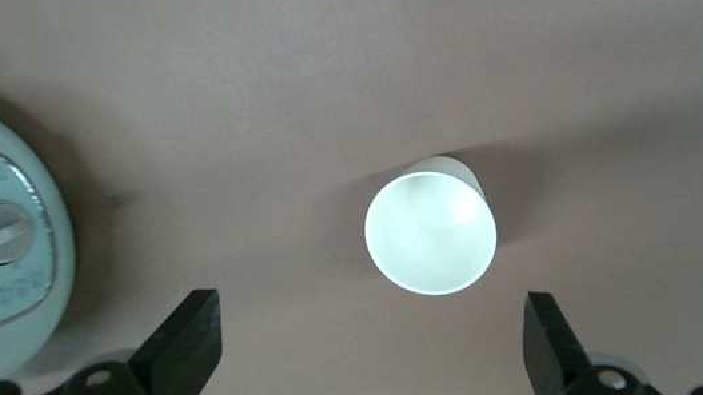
Determine if the end effector, advanced 10 centimeters along its pointing direction, would still be short of the cup seen at [431, 227].
Options: No | Yes
Answer: Yes
Does the cup seen at [431, 227] lie left or right of the jaws?
Options: left | right
Answer: right
